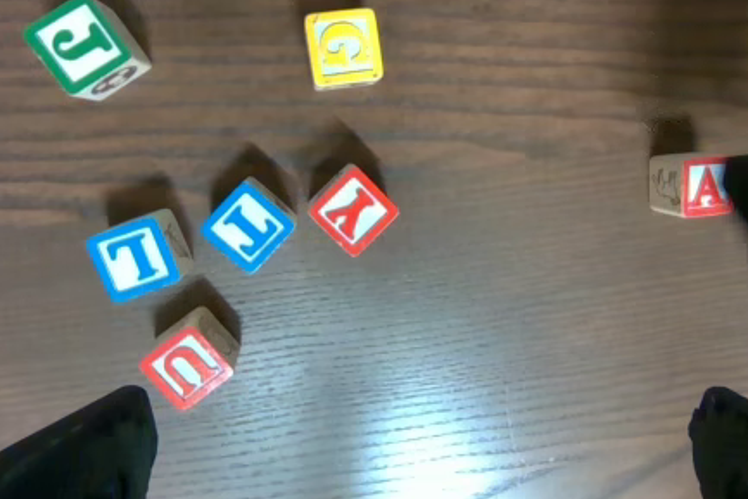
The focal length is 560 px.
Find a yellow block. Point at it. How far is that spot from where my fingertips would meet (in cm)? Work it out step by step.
Where the fingertips would meet: pixel (413, 421), depth ≈ 9.5 cm
Yellow block: pixel (342, 38), depth ≈ 23.9 cm
Ahead = object depth − fingertip depth = 23.9 − 9.5 = 14.4 cm
Right of the fingertips ≈ -3.2 cm
Down from the fingertips ≈ -11.2 cm
Distance = √(ahead² + right² + down²) = √(14.4² + (-3.2)² + (-11.2)²) = 18.5 cm
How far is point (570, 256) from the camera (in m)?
0.309
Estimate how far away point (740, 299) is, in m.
0.335
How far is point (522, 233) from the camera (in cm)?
30.2
